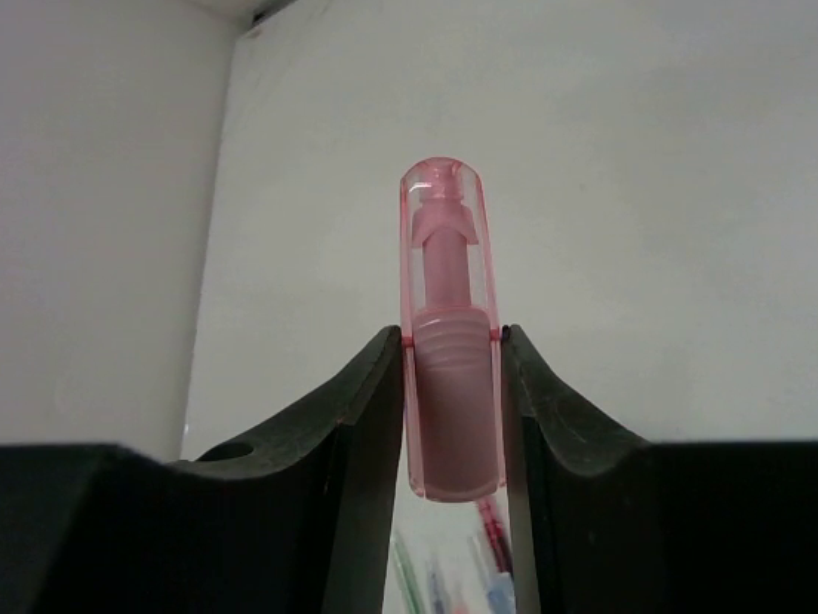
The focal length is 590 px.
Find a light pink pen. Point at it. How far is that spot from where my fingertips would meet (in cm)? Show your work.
Where the fingertips would meet: at (455, 338), depth ≈ 14.9 cm
Light pink pen: at (448, 291), depth ≈ 14.2 cm
Ahead = object depth − fingertip depth = 14.2 − 14.9 = -0.7 cm
Right of the fingertips ≈ -0.1 cm
Down from the fingertips ≈ -1.2 cm
Total distance = √(ahead² + right² + down²) = √((-0.7)² + (-0.1)² + (-1.2)²) = 1.4 cm
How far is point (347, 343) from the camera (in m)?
0.448
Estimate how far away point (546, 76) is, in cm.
34.8
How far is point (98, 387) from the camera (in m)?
0.596
